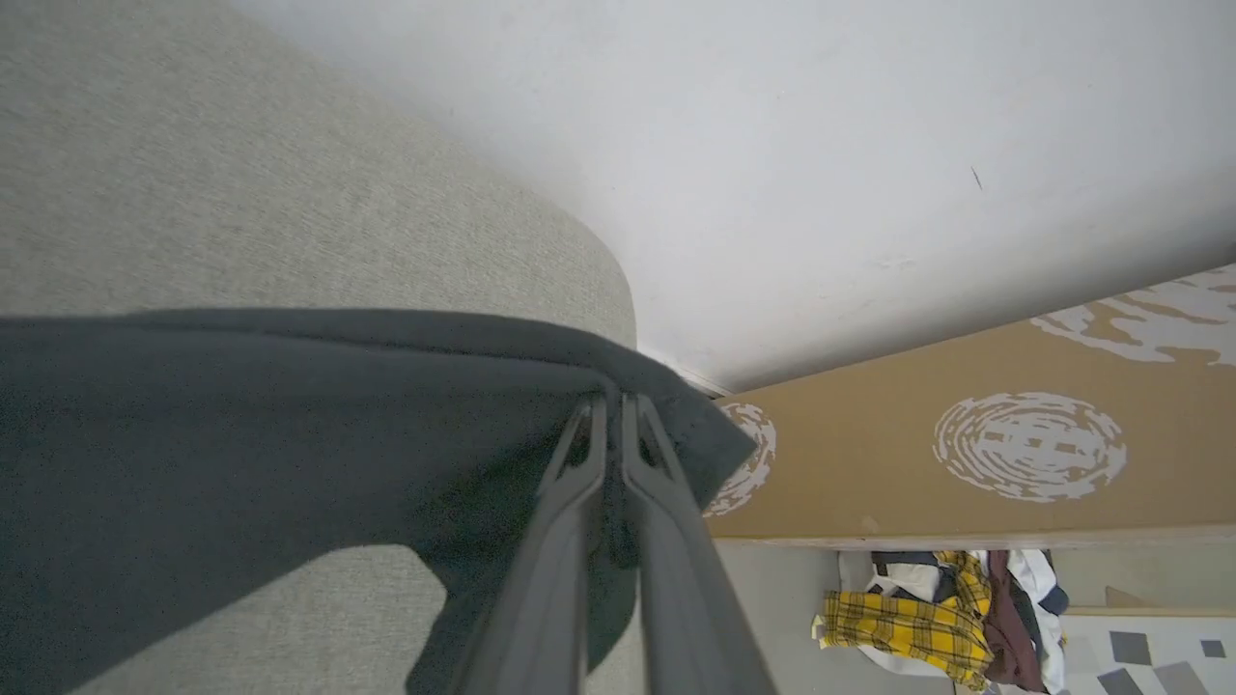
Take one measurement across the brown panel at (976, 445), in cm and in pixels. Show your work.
Physical size ~ 23.8 cm
Endpoints: (964, 336), (988, 543)
Size in pixels = sqrt((988 - 964)**2 + (543 - 336)**2) = 208 px
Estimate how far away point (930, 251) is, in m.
0.539
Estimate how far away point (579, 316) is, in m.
0.362
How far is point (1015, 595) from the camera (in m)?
0.925
